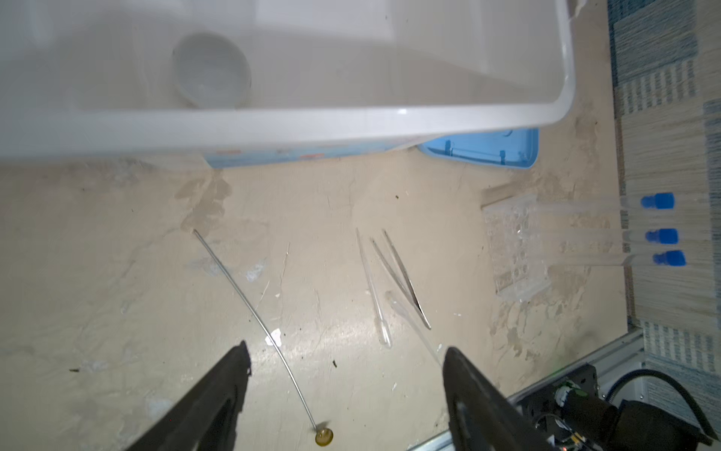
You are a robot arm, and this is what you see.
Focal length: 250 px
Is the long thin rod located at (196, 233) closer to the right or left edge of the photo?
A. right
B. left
B
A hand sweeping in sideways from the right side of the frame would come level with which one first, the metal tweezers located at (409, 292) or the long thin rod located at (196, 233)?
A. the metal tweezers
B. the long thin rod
A
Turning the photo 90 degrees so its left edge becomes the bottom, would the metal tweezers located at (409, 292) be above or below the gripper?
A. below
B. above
B
